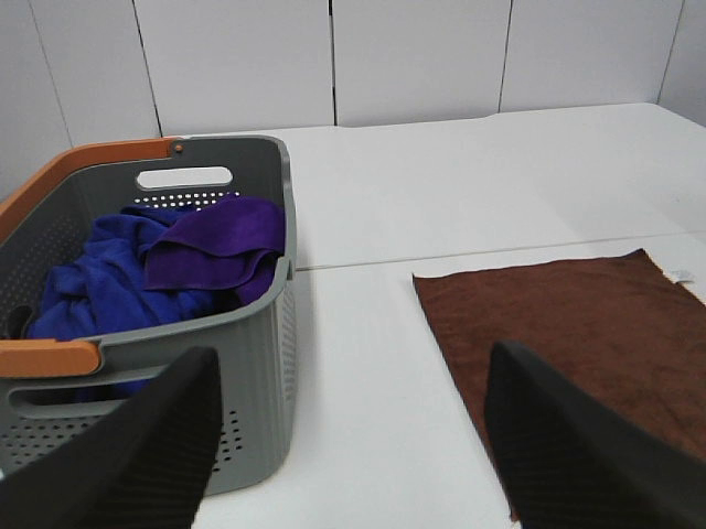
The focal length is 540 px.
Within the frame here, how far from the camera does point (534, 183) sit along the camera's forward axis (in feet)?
3.174

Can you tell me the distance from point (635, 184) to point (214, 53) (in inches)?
33.02

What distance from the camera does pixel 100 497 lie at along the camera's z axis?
66 mm

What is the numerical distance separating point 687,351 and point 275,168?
1.672ft

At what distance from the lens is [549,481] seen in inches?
3.54

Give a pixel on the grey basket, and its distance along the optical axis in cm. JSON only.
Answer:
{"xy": [260, 363], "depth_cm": 39.5}

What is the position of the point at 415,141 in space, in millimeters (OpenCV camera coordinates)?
(138, -212, 1167)

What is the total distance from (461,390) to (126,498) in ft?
1.696

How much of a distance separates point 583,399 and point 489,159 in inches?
40.17

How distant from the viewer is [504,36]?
118.0 centimetres

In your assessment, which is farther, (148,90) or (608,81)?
(608,81)

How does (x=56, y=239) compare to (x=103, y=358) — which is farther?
(x=56, y=239)

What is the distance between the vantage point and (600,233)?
0.811m

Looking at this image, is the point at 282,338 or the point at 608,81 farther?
the point at 608,81

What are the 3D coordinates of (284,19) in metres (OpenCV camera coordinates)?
(-0.134, -0.444, 1.098)

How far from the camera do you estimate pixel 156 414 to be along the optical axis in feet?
0.285

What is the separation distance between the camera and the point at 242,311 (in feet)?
1.188

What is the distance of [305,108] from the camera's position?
121.5cm
